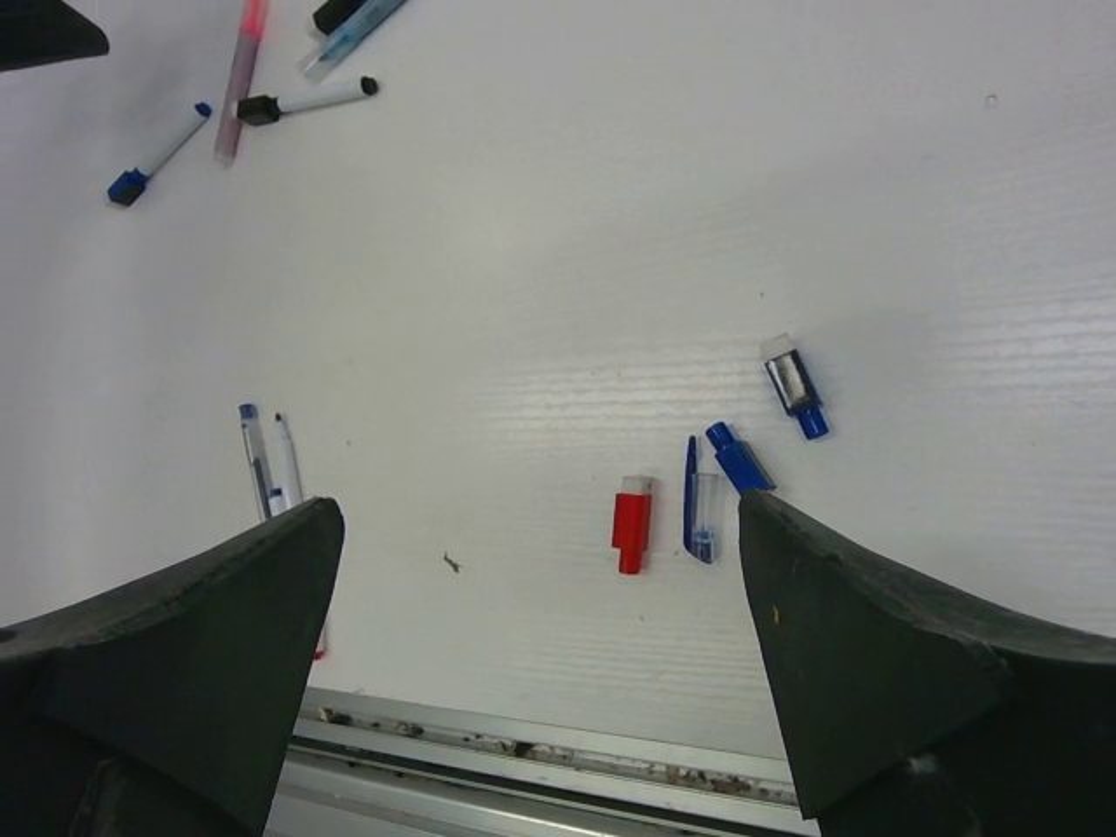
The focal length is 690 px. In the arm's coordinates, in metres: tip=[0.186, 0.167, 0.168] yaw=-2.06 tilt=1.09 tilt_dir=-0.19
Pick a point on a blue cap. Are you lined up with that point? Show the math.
Blue cap: at (745, 475)
Where the gripper would land, going straight down: (727, 512)
Error right in the image: about 0.011 m
Error up in the image: about 0.014 m
Image right, in the arm's axes = (cos(yaw), sin(yaw)) = (cos(-2.06), sin(-2.06)) = (-0.470, -0.883)
Image up, in the arm's axes = (-sin(yaw), cos(yaw)) = (0.883, -0.470)
Move = error right * image right + error up * image up = 0.011 * (-0.470, -0.883) + 0.014 * (0.883, -0.470) = (0.007, -0.016) m
Target = tip + move = (0.186, 0.167) + (0.007, -0.016) = (0.193, 0.151) m
Length of the move = sqrt(0.007^2 + (-0.016)^2) = 0.017 m
Lined up (within 0.02 m)? 0.017 < 0.02, so yes
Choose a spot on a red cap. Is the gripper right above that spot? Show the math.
Red cap: at (633, 501)
Where the gripper would land, going straight down: (727, 512)
Error right in the image: about -0.035 m
Error up in the image: about 0.005 m
Image right, in the arm's axes = (cos(yaw), sin(yaw)) = (cos(-2.06), sin(-2.06)) = (-0.470, -0.883)
Image up, in the arm's axes = (-sin(yaw), cos(yaw)) = (0.883, -0.470)
Move = error right * image right + error up * image up = -0.035 * (-0.470, -0.883) + 0.005 * (0.883, -0.470) = (0.021, 0.029) m
Target = tip + move = (0.186, 0.167) + (0.021, 0.029) = (0.207, 0.196) m
Length of the move = sqrt(0.021^2 + 0.029^2) = 0.036 m
Lined up (within 0.02 m)? 0.036 >= 0.02, so no
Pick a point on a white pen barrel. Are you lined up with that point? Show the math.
White pen barrel: at (358, 88)
Where the gripper would land, going straight down: (727, 512)
Error right in the image: about -0.190 m
Error up in the image: about 0.235 m
Image right, in the arm's axes = (cos(yaw), sin(yaw)) = (cos(-2.06), sin(-2.06)) = (-0.470, -0.883)
Image up, in the arm's axes = (-sin(yaw), cos(yaw)) = (0.883, -0.470)
Move = error right * image right + error up * image up = -0.190 * (-0.470, -0.883) + 0.235 * (0.883, -0.470) = (0.297, 0.057) m
Target = tip + move = (0.186, 0.167) + (0.297, 0.057) = (0.483, 0.224) m
Length of the move = sqrt(0.297^2 + 0.057^2) = 0.302 m
Lined up (within 0.02 m)? 0.302 >= 0.02, so no
